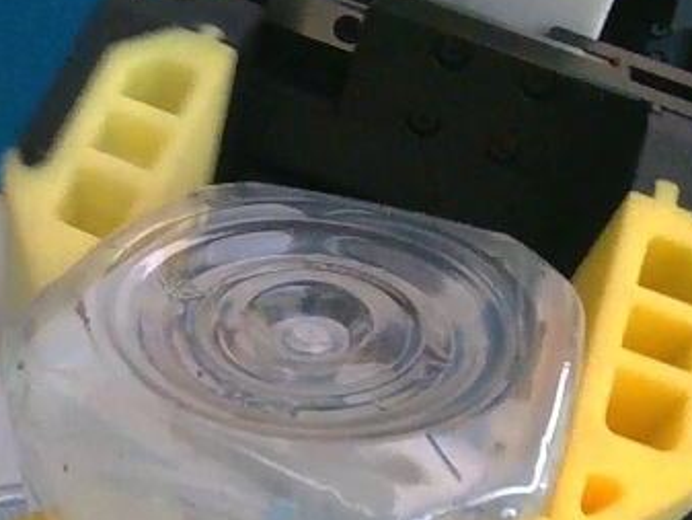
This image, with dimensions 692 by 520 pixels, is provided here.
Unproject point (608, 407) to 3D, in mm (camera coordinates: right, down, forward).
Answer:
(37, 21, 120)

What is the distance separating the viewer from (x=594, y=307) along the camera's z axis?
124 millimetres

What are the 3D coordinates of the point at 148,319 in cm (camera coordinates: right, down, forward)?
(-2.1, 0.6, 8.4)

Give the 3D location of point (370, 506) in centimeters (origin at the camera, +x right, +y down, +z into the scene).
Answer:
(0.2, 2.0, 6.7)

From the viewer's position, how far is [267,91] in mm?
159

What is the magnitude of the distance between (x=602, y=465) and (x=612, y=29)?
147mm

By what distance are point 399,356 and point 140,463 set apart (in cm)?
3.1

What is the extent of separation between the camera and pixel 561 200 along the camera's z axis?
15.7cm

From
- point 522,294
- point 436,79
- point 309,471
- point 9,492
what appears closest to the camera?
point 309,471

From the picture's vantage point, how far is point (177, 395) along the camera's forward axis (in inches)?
2.92

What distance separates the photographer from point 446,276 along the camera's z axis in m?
0.10

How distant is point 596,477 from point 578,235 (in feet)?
0.20

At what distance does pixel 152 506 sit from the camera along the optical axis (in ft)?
0.22

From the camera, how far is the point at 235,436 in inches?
2.76

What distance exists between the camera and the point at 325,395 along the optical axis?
0.08 meters

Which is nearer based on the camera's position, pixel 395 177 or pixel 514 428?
pixel 514 428

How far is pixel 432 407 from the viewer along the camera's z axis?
0.08m

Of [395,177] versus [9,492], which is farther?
[9,492]

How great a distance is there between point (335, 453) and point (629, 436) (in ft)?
0.22

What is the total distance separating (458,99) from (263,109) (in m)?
0.04

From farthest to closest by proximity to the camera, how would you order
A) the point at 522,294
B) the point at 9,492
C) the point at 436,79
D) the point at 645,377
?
the point at 9,492
the point at 436,79
the point at 645,377
the point at 522,294
